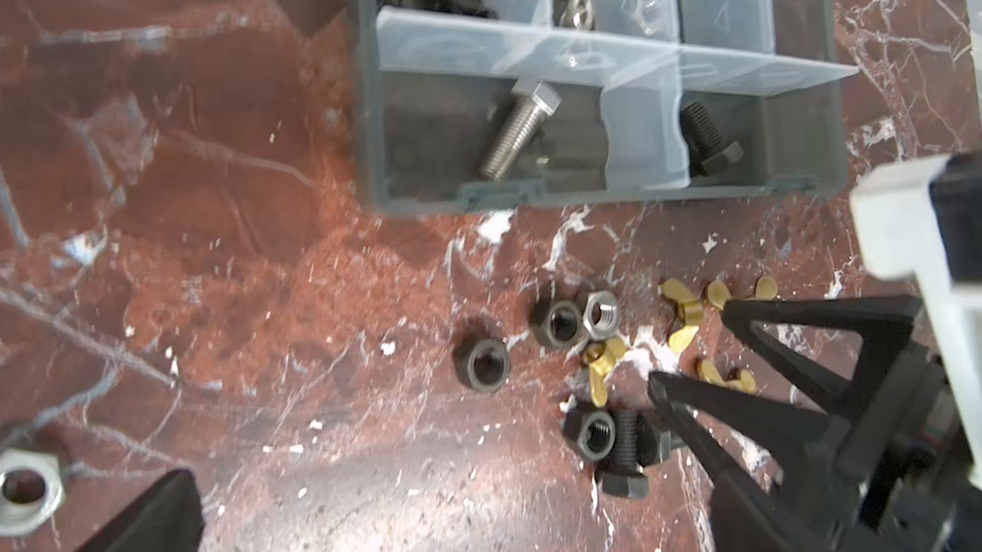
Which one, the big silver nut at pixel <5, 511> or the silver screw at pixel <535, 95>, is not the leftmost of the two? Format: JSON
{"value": "the silver screw"}
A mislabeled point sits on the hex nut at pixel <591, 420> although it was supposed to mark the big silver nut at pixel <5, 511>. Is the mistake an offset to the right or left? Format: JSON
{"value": "right"}
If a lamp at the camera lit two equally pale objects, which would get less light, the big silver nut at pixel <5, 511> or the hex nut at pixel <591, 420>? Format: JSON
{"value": "the hex nut"}
